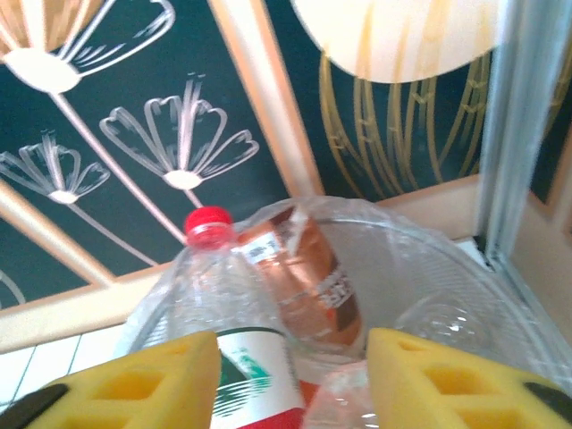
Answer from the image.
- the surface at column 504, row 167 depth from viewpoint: 0.43m
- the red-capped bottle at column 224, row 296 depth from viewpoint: 0.21m
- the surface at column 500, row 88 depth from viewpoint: 0.37m
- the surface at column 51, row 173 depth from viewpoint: 0.41m
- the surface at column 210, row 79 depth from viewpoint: 0.35m
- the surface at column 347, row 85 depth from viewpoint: 0.37m
